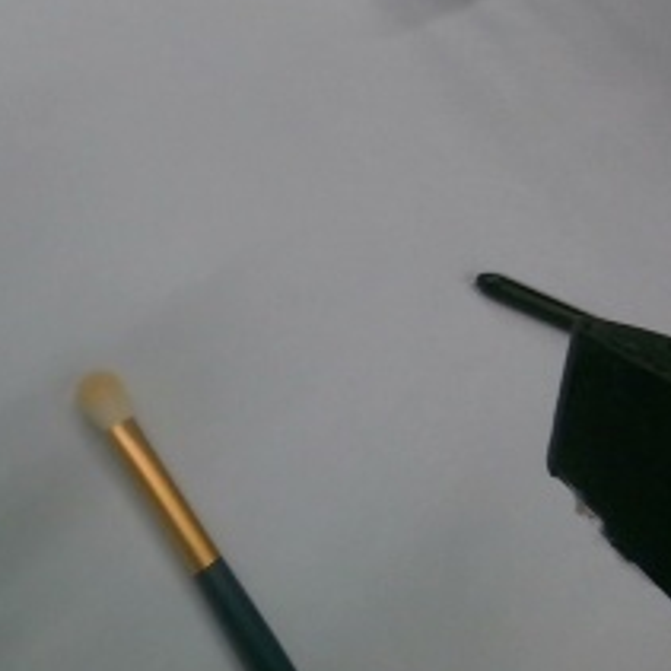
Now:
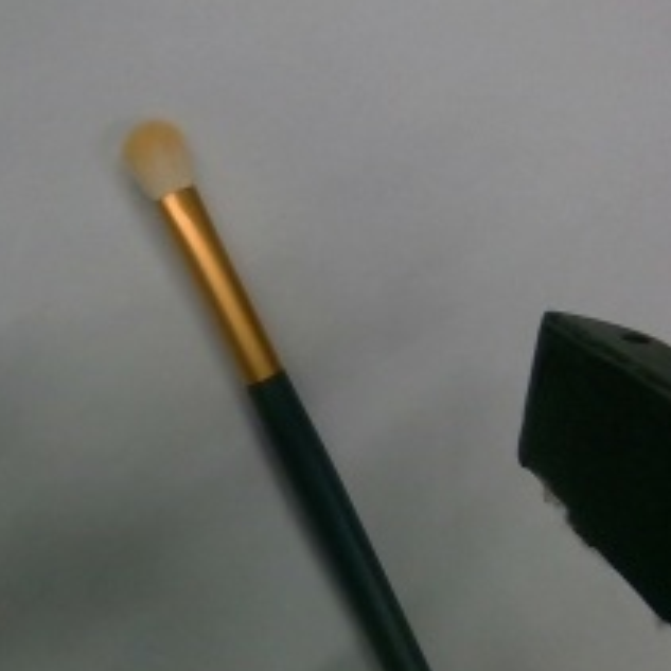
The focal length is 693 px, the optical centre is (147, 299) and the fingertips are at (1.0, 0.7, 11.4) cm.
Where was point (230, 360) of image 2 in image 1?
[176, 555]
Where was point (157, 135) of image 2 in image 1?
[102, 381]
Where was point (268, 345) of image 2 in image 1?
[207, 536]
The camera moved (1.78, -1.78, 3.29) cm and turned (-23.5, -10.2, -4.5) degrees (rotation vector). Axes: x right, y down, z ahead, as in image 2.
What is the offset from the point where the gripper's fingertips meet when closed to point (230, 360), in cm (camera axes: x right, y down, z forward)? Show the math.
Match in image 1: (176, 555)
Lens distortion: small
Corrected for the turn = (176, 555) rotated by (23.5, 10.2, 4.5) degrees = (289, 268)
Disparity in y = 268 - 360 = -92 px
Pixels from centre = 268 - 299 = -31 px
Depth = (focal length * move down - pixels from centre * move ahead) / disparity = (693 * (-1.78) - (-31) * 3.29) / (-92) = (-1233.54 - (-101.99)) / (-92) = -1131.55 / (-92) = 12.3 cm
Right of the camera = (x - centre x) * depth / focal length = (230 - 147) * 12.3 / 693 = 1.5 cm
Down from the camera = (y - centre y) * depth / focal length = (360 - 299) * 12.3 / 693 = 1.1 cm
Offset = (right, down, depth) - fingertips = (1.5, 1.1, 12.3) - (1.0, 0.7, 11.4) = (0.5, 0.4, 0.9) cm
Would closing now pinch that exact spot? maybe
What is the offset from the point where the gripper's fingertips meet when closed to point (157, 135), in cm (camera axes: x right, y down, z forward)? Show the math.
Match in image 1: (102, 381)
Lens distortion: small
Corrected for the turn = (102, 381) rotated by (23.5, 10.2, 4.5) degrees = (233, 91)
Disparity in x = 233 - 157 = 76 px
Pixels from centre = 233 - 147 = 86 px
Depth = (focal length * move right - pixels from centre * move ahead) / disparity = (693 * 1.78 - 86 * 3.29) / 76 = (1233.54 - 282.94) / 76 = 950.6 / 76 = 12.5 cm
Right of the camera = (x - centre x) * depth / focal length = (157 - 147) * 12.5 / 693 = 0.2 cm
Down from the camera = (y - centre y) * depth / focal length = (135 - 299) * 12.5 / 693 = -3.0 cm
Offset = (right, down, depth) - fingertips = (0.2, -3.0, 12.5) - (1.0, 0.7, 11.4) = (-0.8, -3.7, 1.1) cm
Would closing now pinch that exact spot? no
